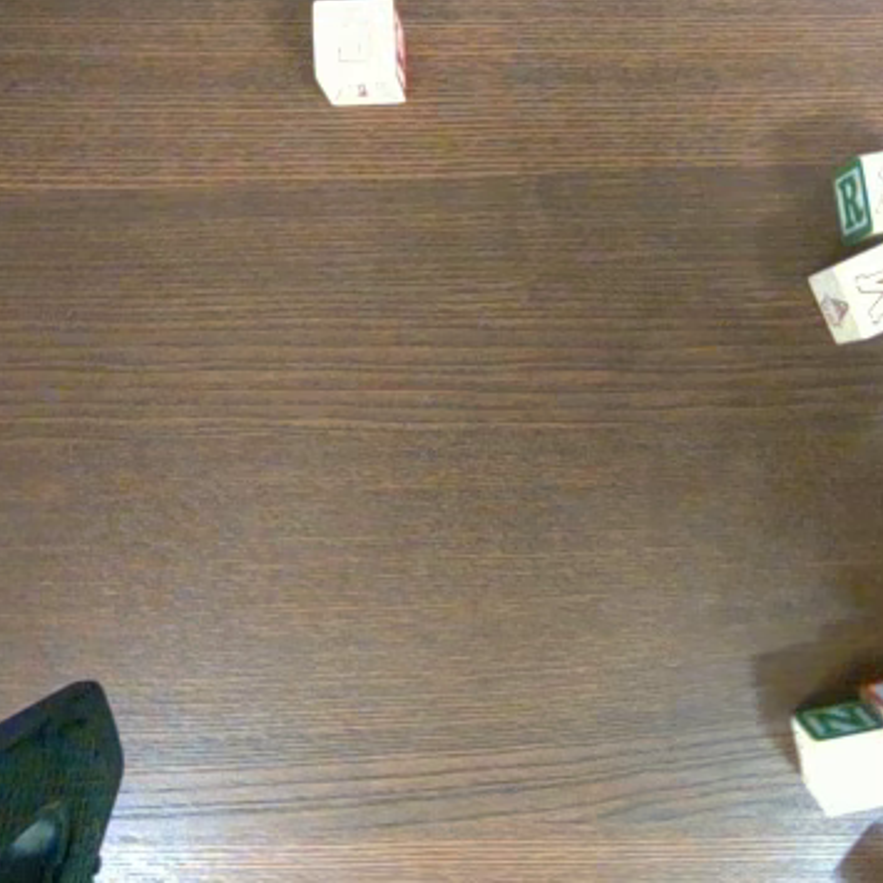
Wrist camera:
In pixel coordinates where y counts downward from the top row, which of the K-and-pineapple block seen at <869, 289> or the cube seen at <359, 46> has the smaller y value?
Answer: the cube
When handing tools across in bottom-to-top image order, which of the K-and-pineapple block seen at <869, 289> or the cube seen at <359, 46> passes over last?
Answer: the cube
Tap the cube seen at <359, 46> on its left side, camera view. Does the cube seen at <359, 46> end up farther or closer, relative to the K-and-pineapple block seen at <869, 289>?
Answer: closer
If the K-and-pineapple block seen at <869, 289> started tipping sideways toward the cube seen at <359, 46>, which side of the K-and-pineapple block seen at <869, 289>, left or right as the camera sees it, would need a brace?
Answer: left
